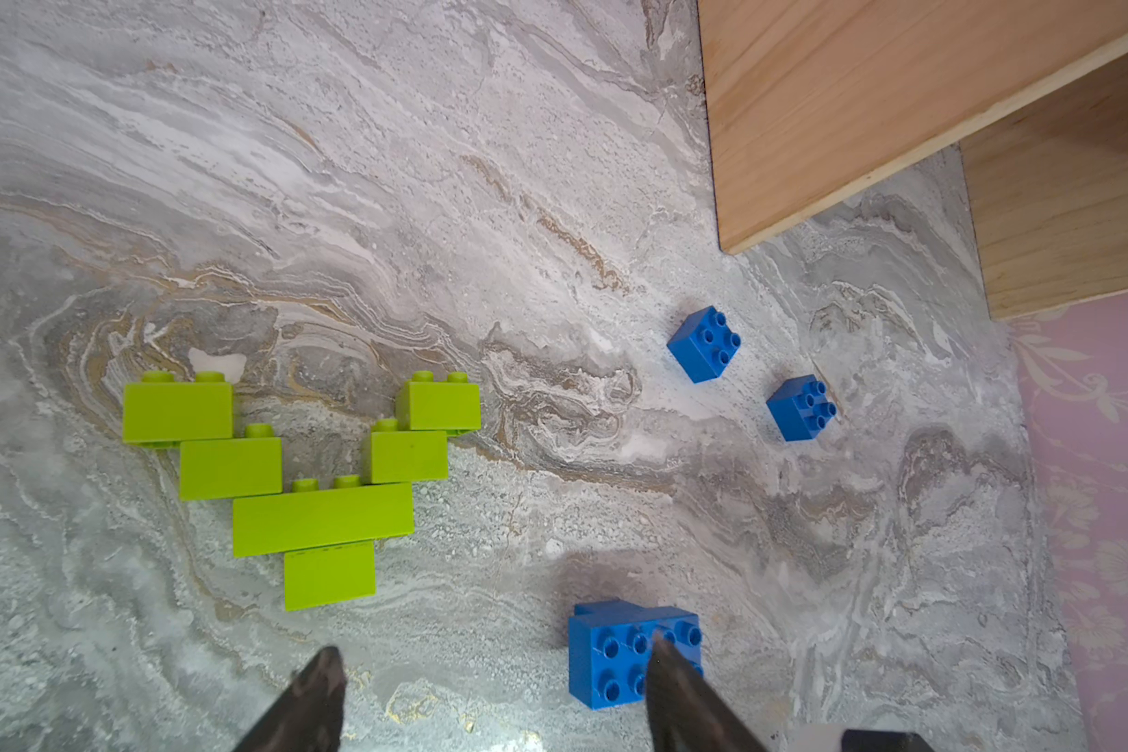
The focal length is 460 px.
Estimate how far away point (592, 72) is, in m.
0.305
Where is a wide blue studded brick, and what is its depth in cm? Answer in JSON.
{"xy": [614, 629], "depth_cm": 20.7}
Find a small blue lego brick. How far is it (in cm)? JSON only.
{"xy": [705, 344], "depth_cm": 27.8}
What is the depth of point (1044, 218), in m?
0.449
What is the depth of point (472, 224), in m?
0.253
